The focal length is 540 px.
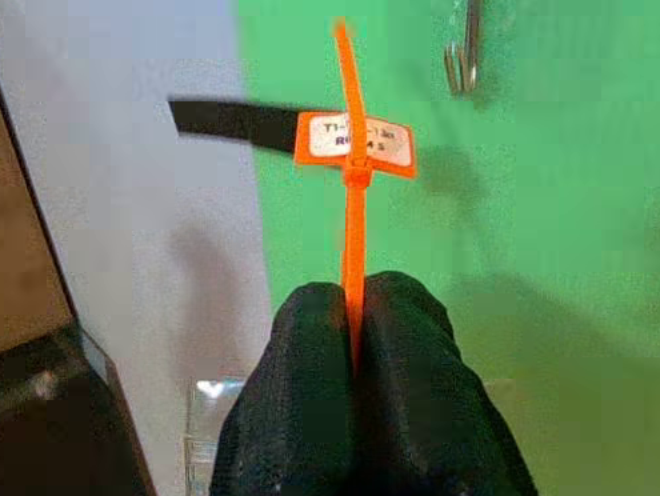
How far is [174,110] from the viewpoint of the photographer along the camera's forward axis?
22.7cm

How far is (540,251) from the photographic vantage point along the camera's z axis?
11.5 centimetres

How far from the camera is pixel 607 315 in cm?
10.8

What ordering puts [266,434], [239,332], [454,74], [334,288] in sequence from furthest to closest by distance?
[239,332] > [454,74] > [334,288] > [266,434]

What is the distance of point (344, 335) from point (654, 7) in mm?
72

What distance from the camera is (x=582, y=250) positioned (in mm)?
108

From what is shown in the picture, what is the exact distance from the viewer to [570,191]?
10.7 centimetres

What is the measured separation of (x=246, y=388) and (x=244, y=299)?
6.87 inches

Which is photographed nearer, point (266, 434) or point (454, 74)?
point (266, 434)

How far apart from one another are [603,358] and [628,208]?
0.102 ft

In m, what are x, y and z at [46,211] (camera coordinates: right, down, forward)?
(-0.304, -0.039, 0.558)

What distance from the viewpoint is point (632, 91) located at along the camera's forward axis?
9.4cm

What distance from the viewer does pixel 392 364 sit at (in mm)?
69

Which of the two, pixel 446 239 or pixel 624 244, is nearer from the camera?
pixel 624 244

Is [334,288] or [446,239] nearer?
[334,288]

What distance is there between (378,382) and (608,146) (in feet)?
0.209

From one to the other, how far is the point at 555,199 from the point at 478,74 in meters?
0.031

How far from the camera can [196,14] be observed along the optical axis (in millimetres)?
189

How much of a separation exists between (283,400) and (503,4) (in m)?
0.087

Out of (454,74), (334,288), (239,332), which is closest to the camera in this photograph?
(334,288)

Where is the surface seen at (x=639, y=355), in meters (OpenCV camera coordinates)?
(0.059, 0.020, 0.105)

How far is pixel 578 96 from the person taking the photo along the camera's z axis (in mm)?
101

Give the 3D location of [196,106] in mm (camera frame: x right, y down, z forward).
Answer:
(-53, -56, 211)
